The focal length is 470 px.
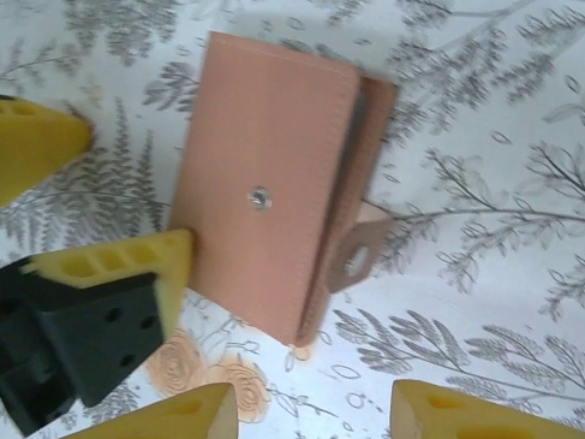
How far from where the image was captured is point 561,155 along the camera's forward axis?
134mm

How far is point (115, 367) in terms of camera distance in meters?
0.167

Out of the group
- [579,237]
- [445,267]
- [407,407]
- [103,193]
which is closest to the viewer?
[407,407]

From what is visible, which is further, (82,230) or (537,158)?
(82,230)

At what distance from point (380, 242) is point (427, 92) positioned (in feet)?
0.173

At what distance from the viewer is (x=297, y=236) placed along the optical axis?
16.5cm

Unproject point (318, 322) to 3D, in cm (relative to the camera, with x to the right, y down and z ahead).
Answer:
(1.0, 4.0, 18.0)

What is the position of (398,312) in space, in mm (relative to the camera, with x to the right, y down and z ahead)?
(37, 33, 165)

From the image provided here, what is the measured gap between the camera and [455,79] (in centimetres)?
14.9

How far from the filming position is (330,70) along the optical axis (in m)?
0.151

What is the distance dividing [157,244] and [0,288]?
0.053m

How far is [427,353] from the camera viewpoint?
0.160 m

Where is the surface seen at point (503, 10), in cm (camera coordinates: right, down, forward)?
(6.4, -6.3, 14.0)

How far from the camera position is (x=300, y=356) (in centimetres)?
18.7

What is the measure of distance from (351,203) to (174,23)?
0.118 meters

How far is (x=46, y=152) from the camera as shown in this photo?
0.235 metres

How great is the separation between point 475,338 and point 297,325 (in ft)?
0.202

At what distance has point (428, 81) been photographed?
153mm

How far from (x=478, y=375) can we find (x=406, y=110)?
0.092 metres

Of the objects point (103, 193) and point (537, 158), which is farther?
point (103, 193)

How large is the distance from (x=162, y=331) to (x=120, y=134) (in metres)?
0.108

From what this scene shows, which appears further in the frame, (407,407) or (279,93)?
(279,93)

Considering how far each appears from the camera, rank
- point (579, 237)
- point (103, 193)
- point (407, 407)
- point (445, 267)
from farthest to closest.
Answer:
point (103, 193), point (445, 267), point (579, 237), point (407, 407)
